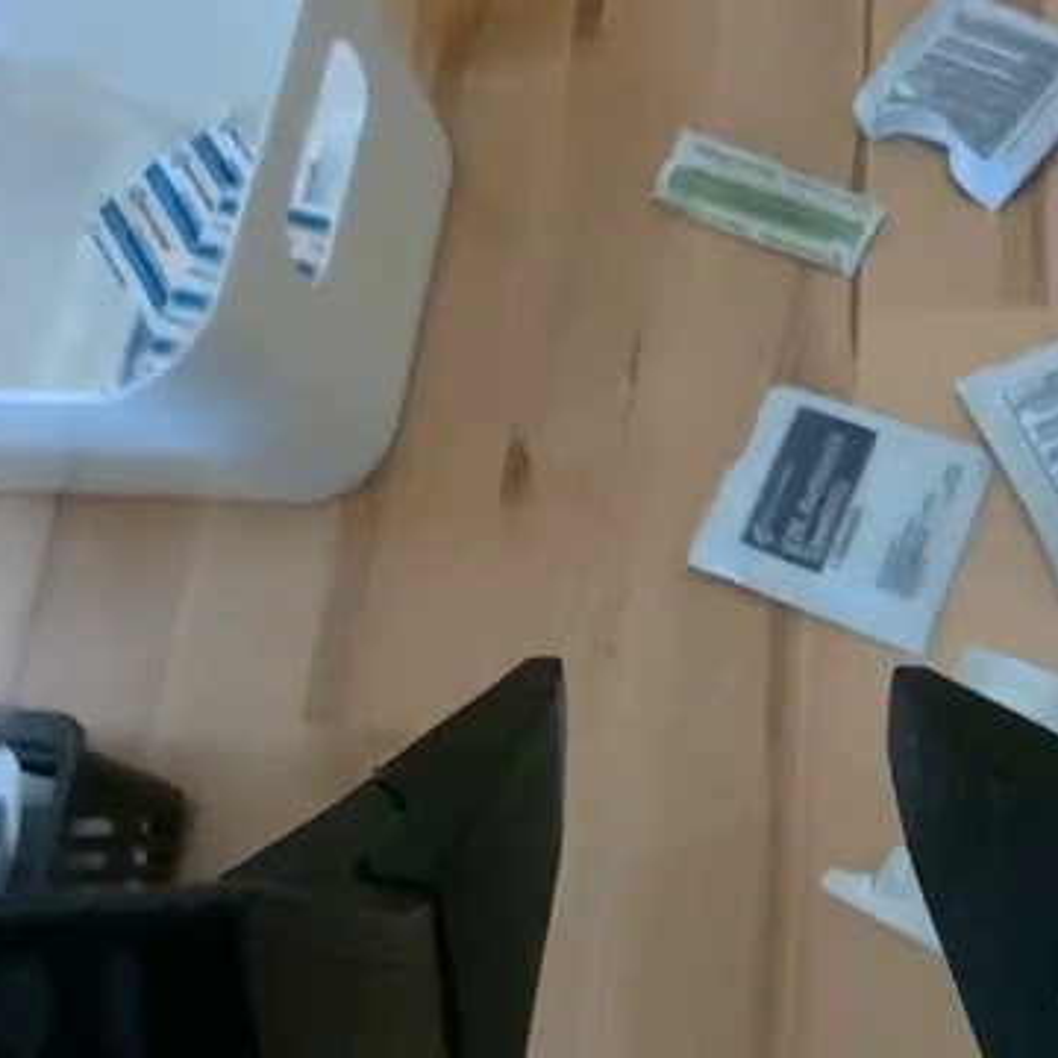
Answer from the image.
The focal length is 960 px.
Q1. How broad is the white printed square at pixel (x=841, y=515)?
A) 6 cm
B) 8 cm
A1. A

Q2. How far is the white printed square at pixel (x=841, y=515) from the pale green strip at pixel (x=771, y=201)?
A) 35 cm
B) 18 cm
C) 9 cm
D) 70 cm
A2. C

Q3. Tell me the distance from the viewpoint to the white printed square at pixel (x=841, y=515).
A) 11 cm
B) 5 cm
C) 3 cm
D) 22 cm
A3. D

